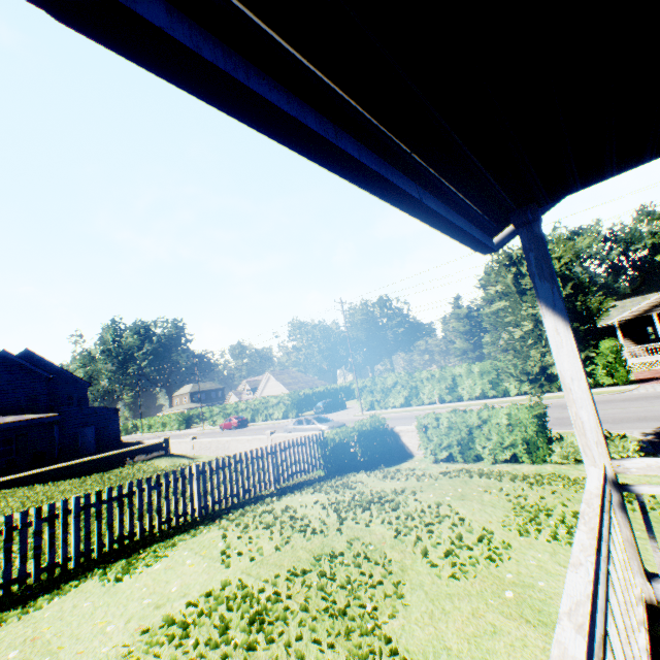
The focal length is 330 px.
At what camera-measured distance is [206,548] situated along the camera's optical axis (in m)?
5.89

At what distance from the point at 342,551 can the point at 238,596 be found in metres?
1.56

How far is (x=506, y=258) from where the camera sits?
1030 centimetres

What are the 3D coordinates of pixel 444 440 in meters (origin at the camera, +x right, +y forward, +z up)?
(4.16, 11.93, -4.01)

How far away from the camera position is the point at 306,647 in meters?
3.57

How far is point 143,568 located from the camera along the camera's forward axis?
550 cm

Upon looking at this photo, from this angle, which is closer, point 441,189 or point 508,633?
point 441,189

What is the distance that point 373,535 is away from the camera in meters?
5.54

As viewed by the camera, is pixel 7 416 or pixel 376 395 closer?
pixel 7 416

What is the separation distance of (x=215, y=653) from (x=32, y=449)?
32.2m

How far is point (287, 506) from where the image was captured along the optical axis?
759 centimetres

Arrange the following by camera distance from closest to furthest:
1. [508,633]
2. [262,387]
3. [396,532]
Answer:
[508,633] → [396,532] → [262,387]

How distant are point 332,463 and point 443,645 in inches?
328

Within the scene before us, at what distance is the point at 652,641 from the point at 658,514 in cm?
505

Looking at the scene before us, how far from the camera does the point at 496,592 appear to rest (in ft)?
13.5

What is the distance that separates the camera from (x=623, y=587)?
2.30 metres

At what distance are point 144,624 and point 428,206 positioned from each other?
545cm

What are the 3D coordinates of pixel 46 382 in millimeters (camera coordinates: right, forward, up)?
(-23563, 27469, -4335)

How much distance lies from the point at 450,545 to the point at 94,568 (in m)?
6.01

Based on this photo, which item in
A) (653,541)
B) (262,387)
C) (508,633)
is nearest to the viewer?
(653,541)

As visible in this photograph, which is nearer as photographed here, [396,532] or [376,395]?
[396,532]

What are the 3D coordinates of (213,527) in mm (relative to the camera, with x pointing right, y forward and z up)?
(-2443, 6949, -4159)

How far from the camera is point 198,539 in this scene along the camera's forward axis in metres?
6.33
